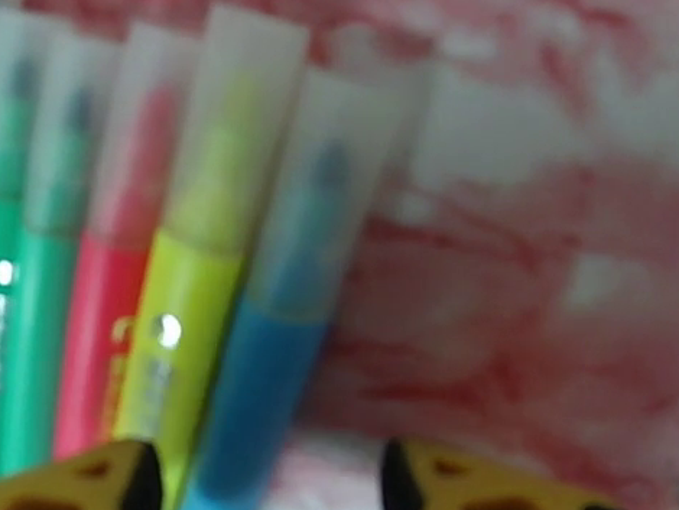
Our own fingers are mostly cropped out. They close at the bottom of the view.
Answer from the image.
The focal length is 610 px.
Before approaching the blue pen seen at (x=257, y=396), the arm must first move 0.005 m left and 0.011 m up.
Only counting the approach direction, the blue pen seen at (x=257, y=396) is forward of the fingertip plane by 0.009 m.
